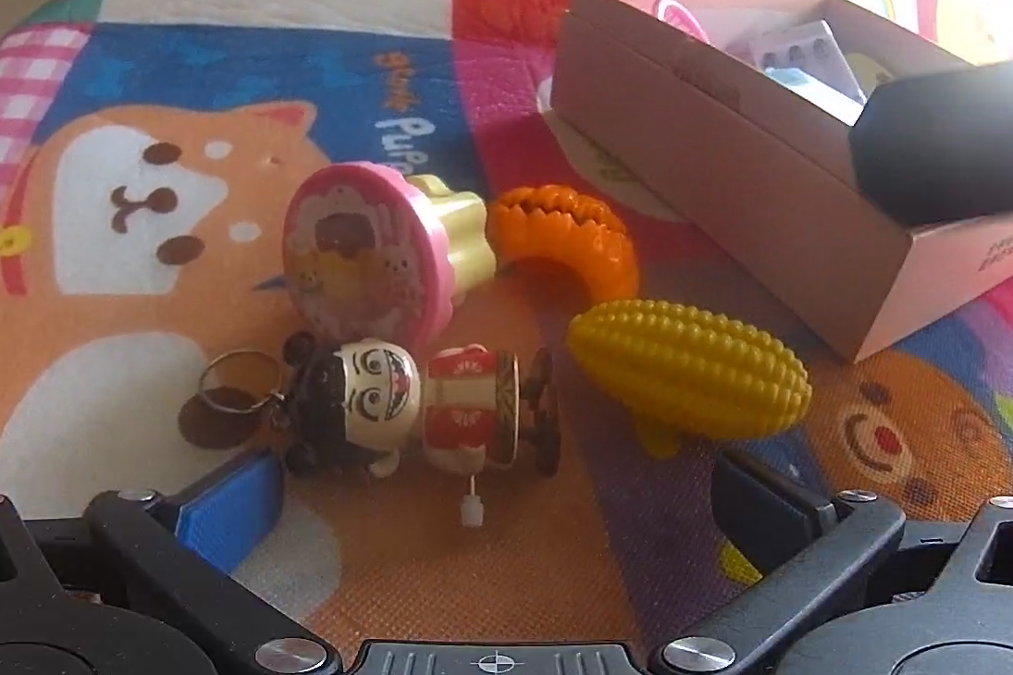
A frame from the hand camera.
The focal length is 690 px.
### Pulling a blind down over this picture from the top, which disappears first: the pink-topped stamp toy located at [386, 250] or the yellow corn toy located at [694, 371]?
the pink-topped stamp toy

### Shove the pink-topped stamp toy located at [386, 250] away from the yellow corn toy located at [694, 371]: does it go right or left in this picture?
left

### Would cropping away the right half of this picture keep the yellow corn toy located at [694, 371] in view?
no

